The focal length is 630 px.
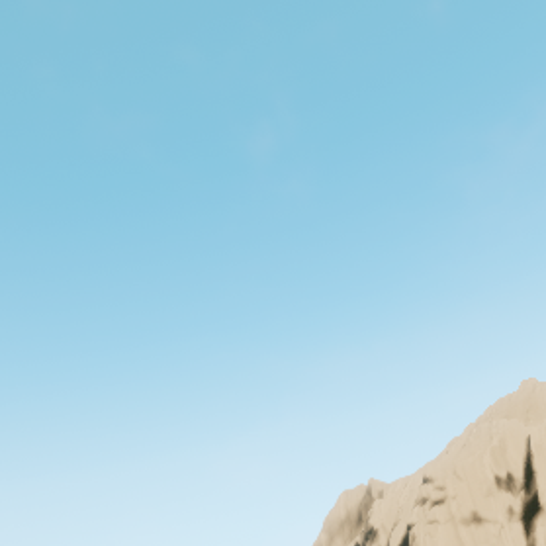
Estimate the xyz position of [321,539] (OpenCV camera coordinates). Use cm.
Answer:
(582, 3027, 6911)

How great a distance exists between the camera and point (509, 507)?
152 feet

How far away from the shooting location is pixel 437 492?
46.9m

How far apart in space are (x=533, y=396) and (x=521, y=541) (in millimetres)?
27247

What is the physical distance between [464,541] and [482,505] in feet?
9.32

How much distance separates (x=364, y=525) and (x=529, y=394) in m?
25.0

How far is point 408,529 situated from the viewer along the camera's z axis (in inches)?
1893

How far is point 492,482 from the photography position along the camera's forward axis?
45733 mm

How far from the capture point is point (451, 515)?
45086mm

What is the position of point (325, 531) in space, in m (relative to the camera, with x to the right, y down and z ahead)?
(6.27, 29.44, 69.23)

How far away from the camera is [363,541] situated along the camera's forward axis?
59.3 m

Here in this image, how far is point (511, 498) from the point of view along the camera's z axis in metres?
46.3

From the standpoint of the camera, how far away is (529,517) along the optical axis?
45.6 m

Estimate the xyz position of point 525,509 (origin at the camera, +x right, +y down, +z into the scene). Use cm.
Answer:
(1956, 1838, 4621)

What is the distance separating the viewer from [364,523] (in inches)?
2366
